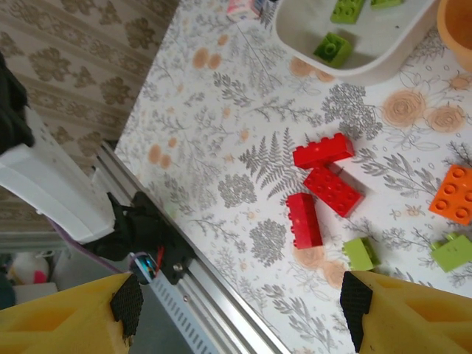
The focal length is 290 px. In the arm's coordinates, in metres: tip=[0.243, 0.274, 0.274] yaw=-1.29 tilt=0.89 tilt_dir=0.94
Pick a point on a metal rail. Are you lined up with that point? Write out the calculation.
Metal rail: at (199, 273)
Where the gripper would land if lowered vertically: (390, 254)
Gap right in the picture: about -0.279 m
Gap up in the picture: about -0.032 m
Picture right, in the arm's axes = (cos(yaw), sin(yaw)) = (cos(-1.29), sin(-1.29)) = (0.277, -0.961)
Picture up, in the arm's axes = (-sin(yaw), cos(yaw)) = (0.961, 0.277)
Move = gap right * picture right + gap up * picture up = -0.279 * (0.277, -0.961) + (-0.032) * (0.961, 0.277) = (-0.108, 0.259) m
Target = tip + move = (0.243, 0.274) + (-0.108, 0.259) = (0.135, 0.533) m
Length of the move = sqrt((-0.108)^2 + 0.259^2) = 0.281 m
Lined up (within 0.02 m)? 0.281 >= 0.02, so no
